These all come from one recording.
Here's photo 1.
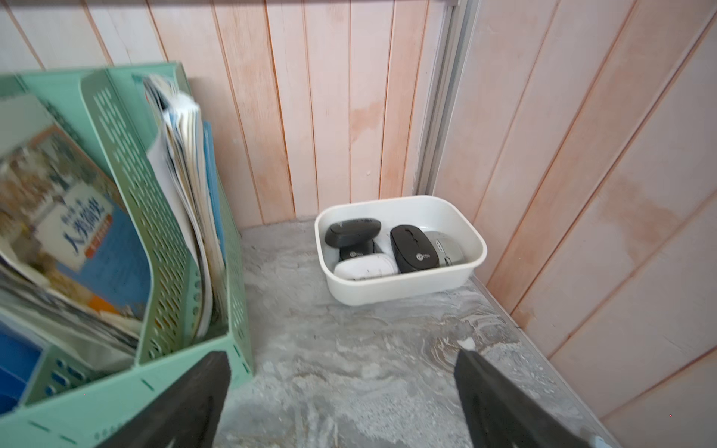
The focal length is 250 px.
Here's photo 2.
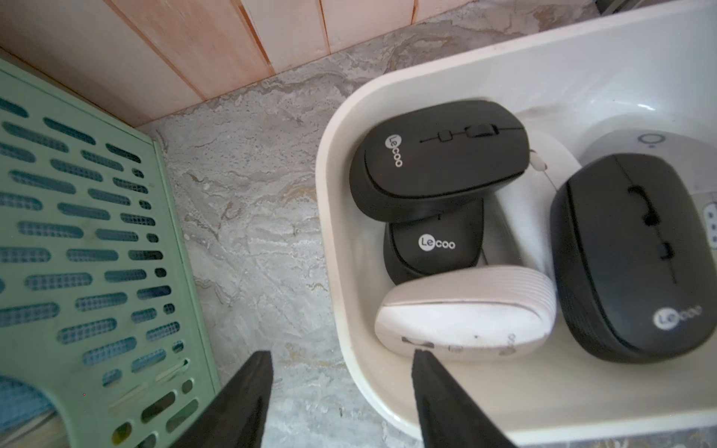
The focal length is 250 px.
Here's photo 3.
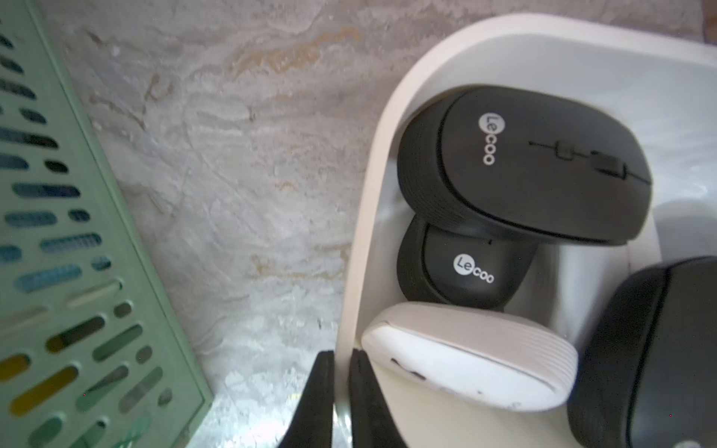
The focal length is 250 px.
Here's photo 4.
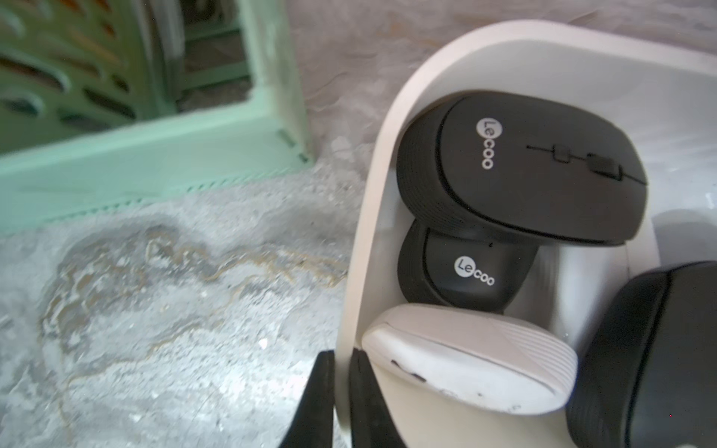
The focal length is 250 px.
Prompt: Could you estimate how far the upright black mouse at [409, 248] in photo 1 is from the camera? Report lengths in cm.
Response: 37.8

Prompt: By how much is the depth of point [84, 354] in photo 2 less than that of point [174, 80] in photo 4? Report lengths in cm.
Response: 2.4

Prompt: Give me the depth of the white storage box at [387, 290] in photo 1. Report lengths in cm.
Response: 34.2

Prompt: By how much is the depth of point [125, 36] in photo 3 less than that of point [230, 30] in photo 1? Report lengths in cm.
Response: 20.0

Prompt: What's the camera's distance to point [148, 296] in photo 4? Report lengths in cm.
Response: 15.6

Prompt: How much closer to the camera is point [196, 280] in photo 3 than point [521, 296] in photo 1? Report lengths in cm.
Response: 23.9

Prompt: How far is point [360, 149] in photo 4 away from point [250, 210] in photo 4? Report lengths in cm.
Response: 7.4

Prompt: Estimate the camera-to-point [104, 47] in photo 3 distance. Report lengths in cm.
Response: 14.3

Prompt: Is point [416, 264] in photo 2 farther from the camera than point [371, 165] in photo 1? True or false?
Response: false

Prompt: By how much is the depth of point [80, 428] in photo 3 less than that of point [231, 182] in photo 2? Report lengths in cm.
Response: 11.1

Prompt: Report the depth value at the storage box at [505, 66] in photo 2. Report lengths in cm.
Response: 12.7

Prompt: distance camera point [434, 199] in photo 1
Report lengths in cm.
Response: 45.8

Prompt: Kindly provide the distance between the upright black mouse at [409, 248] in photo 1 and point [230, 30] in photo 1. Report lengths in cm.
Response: 38.0

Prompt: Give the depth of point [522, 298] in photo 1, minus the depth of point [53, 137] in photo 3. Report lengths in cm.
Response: 26.4

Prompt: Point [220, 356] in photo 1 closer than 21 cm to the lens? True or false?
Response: true

